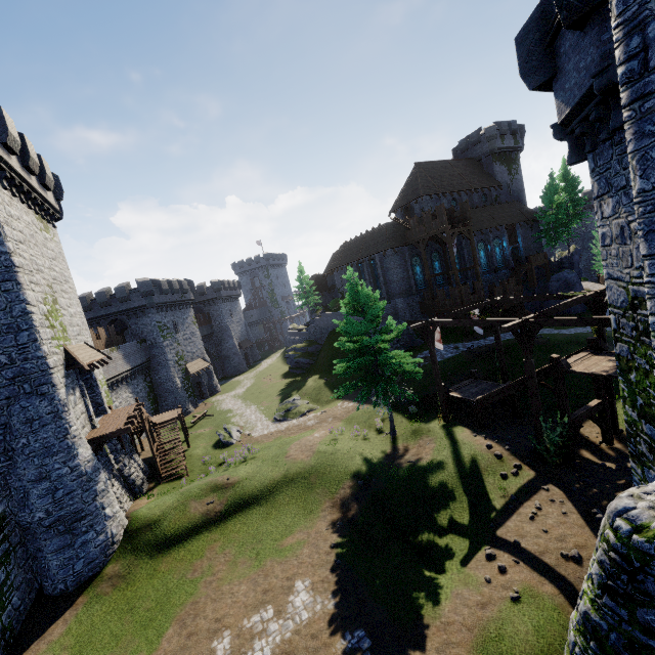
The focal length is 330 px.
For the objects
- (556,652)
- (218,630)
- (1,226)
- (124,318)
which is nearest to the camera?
(556,652)

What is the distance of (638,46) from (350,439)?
21.5 metres

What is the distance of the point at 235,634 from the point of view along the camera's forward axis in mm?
11211

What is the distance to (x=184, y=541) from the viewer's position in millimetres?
16609

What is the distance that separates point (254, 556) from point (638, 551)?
47.4ft

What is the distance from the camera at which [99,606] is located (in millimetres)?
13891

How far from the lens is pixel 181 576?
1484 centimetres

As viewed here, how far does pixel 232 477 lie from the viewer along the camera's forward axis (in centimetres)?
2020

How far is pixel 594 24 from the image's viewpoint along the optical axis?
750cm

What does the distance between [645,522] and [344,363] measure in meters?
16.4

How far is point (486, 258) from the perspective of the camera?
143 feet

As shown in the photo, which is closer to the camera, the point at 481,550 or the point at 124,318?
the point at 481,550

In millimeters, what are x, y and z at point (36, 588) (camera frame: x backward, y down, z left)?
(-15062, 12026, 13392)

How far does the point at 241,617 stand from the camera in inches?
465

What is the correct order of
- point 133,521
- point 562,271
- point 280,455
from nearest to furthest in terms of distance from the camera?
point 133,521 < point 280,455 < point 562,271

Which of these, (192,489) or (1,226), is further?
(192,489)

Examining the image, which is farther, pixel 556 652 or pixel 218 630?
pixel 218 630

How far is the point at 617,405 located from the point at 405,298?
21.4 meters

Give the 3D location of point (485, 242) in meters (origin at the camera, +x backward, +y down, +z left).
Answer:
(-43.16, -11.26, -20.84)

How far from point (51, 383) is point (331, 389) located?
23735 mm

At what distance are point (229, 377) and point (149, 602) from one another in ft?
151

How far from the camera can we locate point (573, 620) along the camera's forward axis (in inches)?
265

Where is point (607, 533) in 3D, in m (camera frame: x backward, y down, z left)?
(-5.91, 3.72, -5.05)
